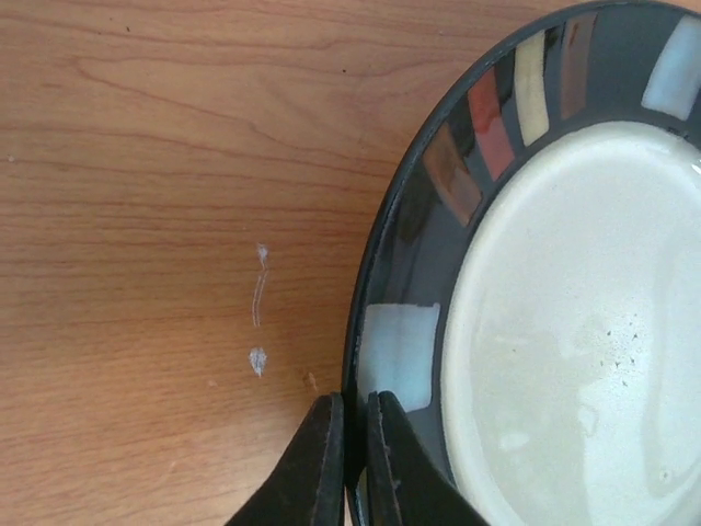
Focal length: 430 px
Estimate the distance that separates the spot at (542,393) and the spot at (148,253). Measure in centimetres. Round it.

approx. 13 centimetres

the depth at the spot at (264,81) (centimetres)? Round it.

approx. 14 centimetres

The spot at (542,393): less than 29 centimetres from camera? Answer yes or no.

yes

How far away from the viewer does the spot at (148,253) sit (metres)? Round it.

approx. 0.13 metres

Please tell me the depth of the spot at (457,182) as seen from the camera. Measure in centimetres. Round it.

approx. 12 centimetres

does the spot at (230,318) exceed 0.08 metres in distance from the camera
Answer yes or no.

yes

